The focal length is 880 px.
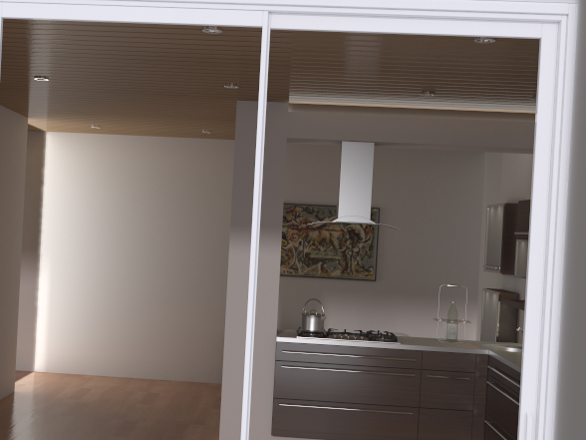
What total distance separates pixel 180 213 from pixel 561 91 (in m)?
6.73

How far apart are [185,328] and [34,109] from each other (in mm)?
3116

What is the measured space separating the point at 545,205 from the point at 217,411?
212 inches

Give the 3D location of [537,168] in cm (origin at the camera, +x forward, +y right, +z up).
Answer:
(344, 92, 19)

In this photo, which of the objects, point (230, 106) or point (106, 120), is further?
point (106, 120)

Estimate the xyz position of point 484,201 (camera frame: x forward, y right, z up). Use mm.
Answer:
(9707, 2047, 201)

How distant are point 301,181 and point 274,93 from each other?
340 cm

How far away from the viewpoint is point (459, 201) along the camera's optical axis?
385 inches

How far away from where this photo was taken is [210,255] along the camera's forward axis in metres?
9.75

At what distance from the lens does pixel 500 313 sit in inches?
298

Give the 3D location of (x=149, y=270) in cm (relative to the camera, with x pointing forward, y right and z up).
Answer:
(974, -159, -57)

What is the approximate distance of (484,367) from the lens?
6.75 m

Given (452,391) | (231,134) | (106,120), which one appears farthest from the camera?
(231,134)

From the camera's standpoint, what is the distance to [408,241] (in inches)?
385

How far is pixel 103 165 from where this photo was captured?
975cm

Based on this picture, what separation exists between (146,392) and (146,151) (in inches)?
105

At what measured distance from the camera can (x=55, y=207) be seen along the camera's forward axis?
9735mm

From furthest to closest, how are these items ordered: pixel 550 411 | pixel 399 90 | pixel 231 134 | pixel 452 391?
pixel 231 134 > pixel 452 391 > pixel 399 90 > pixel 550 411

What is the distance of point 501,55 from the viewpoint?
4.85 m

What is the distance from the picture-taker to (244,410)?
11.1ft

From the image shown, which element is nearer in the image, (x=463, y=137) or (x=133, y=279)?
(x=463, y=137)

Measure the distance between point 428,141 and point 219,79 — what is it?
180cm

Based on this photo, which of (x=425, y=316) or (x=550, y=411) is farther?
(x=425, y=316)
